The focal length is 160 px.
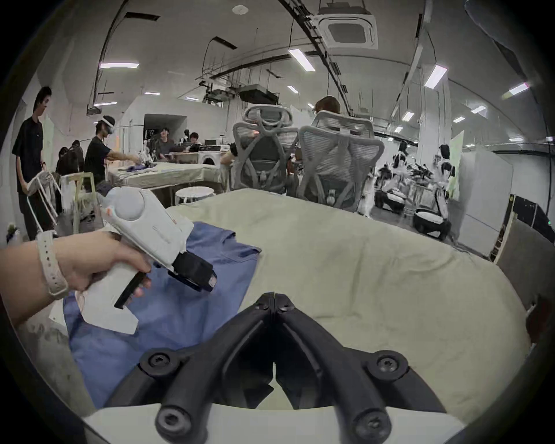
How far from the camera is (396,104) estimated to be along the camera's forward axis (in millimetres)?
4810

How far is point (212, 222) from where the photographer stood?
60.1 centimetres

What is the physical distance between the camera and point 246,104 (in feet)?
21.021

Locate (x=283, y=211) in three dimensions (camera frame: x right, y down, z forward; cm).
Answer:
(2.7, -5.4, 79.7)

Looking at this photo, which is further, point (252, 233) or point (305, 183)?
point (305, 183)

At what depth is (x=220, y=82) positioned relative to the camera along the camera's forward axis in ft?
15.275

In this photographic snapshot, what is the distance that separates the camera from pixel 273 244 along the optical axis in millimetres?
501

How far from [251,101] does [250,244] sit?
752.4 cm

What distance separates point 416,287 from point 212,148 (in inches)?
109.10

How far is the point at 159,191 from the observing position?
1571 millimetres

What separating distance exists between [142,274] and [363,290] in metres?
0.446

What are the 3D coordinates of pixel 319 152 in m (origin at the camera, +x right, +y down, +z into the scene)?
(0.232, -0.384, 0.832)

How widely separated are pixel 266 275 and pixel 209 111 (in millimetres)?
8129

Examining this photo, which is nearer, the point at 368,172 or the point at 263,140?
the point at 368,172

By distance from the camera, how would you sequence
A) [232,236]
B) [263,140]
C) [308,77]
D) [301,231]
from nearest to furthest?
[232,236]
[301,231]
[263,140]
[308,77]

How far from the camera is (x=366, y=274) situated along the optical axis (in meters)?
0.394

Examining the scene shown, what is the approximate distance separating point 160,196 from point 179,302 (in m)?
1.891

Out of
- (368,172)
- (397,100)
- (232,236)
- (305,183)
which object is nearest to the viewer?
(232,236)

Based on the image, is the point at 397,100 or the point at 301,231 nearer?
the point at 301,231

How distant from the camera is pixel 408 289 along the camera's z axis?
332 mm

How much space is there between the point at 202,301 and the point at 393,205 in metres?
3.651

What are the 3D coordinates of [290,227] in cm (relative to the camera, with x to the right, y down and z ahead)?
(5.2, 2.1, 63.3)

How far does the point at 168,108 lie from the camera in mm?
4473
